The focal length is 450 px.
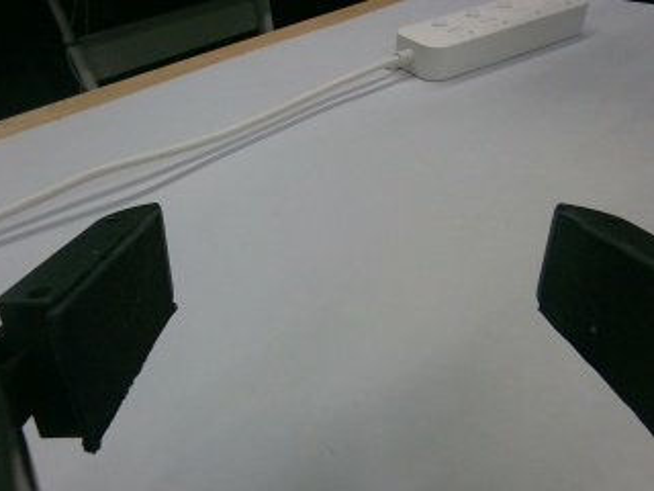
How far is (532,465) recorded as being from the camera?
164 millimetres

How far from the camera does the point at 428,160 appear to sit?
31.6 centimetres

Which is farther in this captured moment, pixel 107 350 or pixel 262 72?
pixel 262 72

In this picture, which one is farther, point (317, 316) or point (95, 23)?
point (95, 23)

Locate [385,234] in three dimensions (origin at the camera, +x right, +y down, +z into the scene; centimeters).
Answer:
(3.4, -0.7, 26.4)

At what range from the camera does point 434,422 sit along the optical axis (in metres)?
0.18

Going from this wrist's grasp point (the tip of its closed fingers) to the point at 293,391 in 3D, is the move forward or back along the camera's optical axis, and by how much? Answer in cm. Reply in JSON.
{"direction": "forward", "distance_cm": 8.6}

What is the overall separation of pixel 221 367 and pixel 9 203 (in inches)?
9.27

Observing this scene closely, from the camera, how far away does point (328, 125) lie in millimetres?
366

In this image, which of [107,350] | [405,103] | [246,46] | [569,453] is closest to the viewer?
[107,350]

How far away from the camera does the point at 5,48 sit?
4.929 ft

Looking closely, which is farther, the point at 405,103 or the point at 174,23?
the point at 174,23

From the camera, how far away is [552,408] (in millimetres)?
179

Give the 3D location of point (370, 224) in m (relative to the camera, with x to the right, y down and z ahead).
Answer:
(0.027, -0.013, 0.272)

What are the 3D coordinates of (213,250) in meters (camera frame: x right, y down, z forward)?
(-0.068, 0.003, 0.265)

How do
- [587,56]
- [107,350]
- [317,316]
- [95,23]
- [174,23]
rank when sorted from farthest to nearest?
[174,23] > [95,23] > [587,56] > [317,316] > [107,350]

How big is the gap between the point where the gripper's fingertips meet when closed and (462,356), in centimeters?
12.1

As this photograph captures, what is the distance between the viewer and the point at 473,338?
206mm

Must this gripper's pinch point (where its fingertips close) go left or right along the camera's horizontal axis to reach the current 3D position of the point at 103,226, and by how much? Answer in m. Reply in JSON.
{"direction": "left", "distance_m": 0.048}

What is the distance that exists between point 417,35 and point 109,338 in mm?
415

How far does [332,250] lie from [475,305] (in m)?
0.08

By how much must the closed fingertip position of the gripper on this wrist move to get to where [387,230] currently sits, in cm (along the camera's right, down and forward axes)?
(3.2, -0.5, 15.9)

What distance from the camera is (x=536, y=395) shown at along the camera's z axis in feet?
0.60

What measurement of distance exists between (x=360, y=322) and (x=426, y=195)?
10.9 centimetres

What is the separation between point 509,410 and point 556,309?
10.1 centimetres

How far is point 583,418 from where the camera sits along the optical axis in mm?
175

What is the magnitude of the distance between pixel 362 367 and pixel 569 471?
0.09 m
